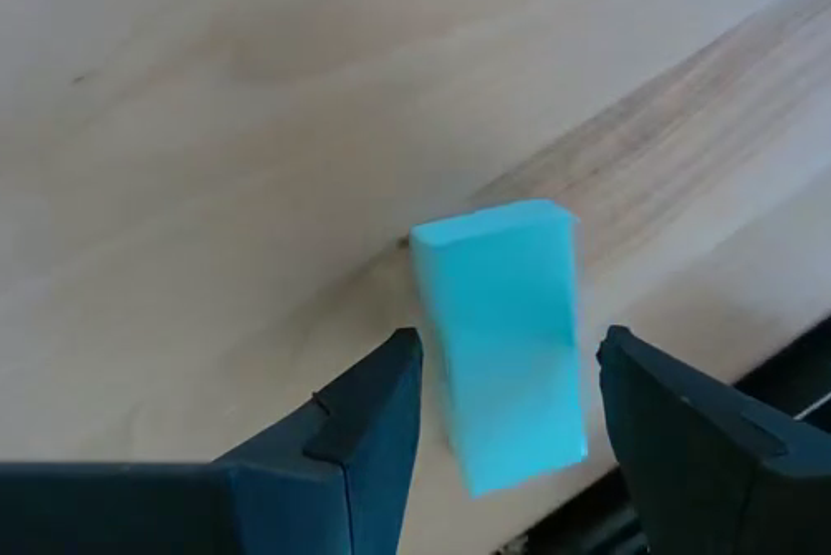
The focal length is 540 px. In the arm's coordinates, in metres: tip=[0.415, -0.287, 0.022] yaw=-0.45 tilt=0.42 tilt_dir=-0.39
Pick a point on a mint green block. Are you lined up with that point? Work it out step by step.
Mint green block: at (497, 340)
Spot straight below the gripper: (501, 355)
Gap right in the image ≈ 0.000 m
Gap up in the image ≈ 0.003 m
Image right, in the arm's axes = (cos(yaw), sin(yaw)) = (cos(-0.45), sin(-0.45)) = (0.900, -0.435)
Image up, in the arm's axes = (-sin(yaw), cos(yaw)) = (0.435, 0.900)
Move = gap right × image right + gap up × image up = 0.000 × (0.900, -0.435) + 0.003 × (0.435, 0.900) = (0.001, 0.003) m
Goal = tip + move = (0.415, -0.287) + (0.001, 0.003) = (0.416, -0.284) m
Length of the move = √(0.001² + 0.003²) = 0.003 m
Lined up (within 0.02 m)? 0.003 < 0.02, so yes
